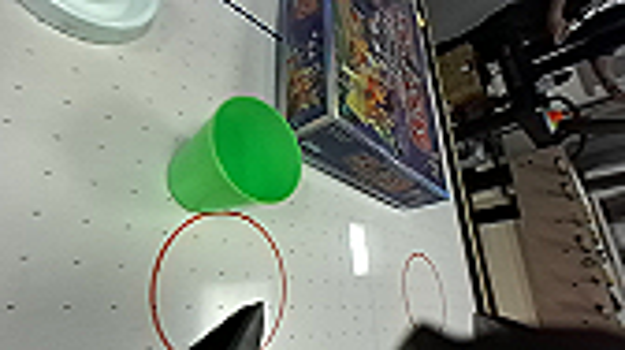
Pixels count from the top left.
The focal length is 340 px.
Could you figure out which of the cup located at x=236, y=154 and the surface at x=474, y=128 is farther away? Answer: surface at x=474, y=128
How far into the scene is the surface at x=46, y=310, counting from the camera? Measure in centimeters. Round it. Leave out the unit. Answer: 19
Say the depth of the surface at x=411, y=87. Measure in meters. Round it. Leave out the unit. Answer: 0.50
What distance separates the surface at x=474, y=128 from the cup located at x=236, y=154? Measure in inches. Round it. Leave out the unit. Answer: 71
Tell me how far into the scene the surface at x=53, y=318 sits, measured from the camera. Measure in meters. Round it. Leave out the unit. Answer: 0.19
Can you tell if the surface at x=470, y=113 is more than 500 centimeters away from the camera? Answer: no
